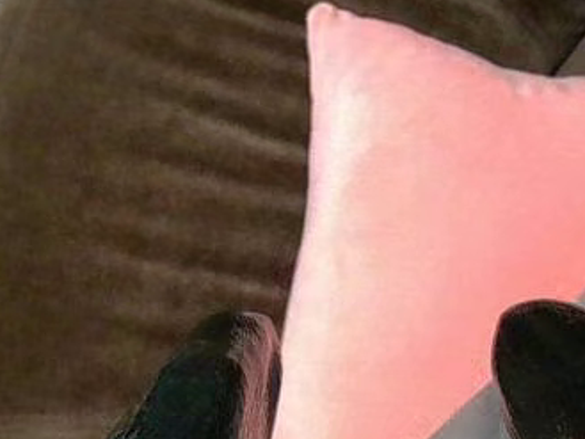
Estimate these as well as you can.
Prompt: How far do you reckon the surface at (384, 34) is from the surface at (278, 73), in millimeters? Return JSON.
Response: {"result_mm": 90}

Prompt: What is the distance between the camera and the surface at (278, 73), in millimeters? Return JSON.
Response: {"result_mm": 470}

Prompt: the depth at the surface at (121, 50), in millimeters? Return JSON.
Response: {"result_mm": 470}

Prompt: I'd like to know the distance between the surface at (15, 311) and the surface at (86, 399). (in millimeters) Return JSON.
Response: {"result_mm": 72}

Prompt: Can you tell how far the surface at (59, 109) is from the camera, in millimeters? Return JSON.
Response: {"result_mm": 470}

